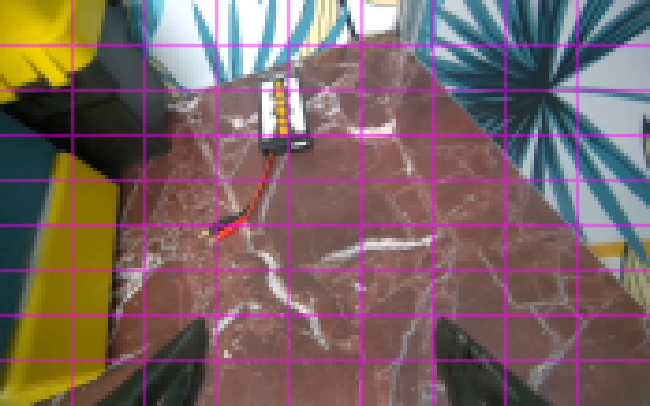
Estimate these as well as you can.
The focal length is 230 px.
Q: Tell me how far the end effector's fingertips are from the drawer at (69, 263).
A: Roughly 252 mm
